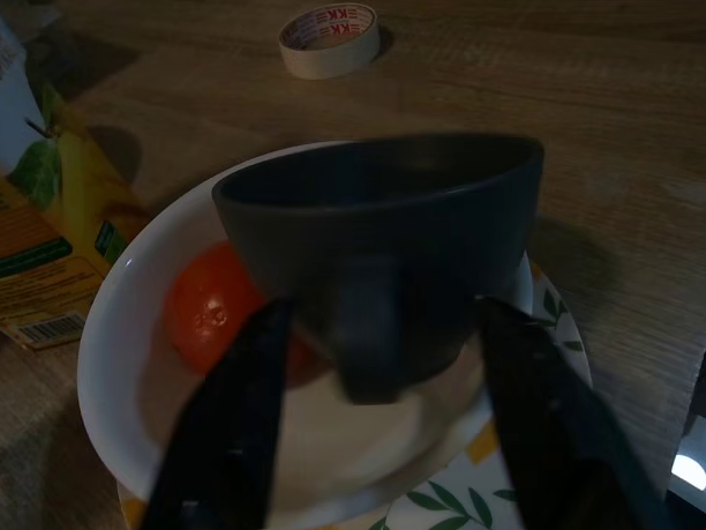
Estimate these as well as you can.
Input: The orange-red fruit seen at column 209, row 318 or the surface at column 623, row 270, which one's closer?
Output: The orange-red fruit seen at column 209, row 318
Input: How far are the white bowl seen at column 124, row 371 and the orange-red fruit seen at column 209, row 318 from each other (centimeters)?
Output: 3.2 centimeters
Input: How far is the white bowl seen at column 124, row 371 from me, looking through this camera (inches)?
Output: 6.1 inches
